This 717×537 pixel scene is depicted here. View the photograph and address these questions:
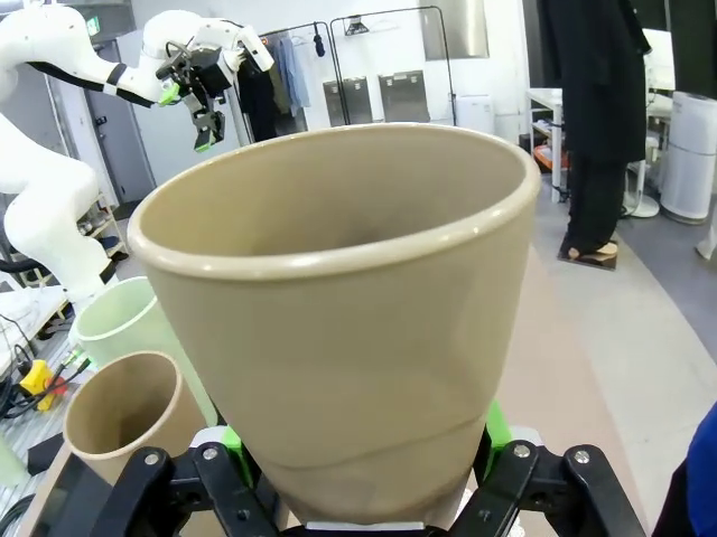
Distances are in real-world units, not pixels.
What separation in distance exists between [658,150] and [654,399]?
2.116m

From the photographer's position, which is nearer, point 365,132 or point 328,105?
point 365,132

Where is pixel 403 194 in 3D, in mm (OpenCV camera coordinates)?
(12, -24, 110)

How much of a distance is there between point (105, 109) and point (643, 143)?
16.688 ft

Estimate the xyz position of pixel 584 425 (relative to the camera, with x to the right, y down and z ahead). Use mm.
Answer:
(195, 126, 302)

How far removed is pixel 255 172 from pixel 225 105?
4.108m

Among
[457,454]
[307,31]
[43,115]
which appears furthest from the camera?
[307,31]

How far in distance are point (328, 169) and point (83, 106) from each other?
5170mm

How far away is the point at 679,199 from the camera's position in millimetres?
2077

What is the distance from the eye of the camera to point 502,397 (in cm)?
35.1

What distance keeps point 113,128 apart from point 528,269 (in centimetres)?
498.8

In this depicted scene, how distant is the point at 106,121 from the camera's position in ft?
12.782

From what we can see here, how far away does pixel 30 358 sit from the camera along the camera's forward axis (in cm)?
70.7

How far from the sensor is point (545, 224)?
2.352 m

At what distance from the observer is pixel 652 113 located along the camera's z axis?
2.149 meters

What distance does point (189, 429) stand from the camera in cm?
20.4

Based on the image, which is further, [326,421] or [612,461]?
[612,461]

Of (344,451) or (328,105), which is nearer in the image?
(344,451)

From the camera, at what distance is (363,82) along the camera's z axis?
3.459 m

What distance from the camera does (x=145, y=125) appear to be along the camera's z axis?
3.655 m

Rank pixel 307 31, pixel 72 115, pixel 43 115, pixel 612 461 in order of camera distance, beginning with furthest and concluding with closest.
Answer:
pixel 72 115 > pixel 307 31 > pixel 43 115 > pixel 612 461

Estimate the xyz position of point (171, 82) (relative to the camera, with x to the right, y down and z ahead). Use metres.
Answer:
(-0.245, -0.258, 0.442)

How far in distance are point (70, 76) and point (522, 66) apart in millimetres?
3713
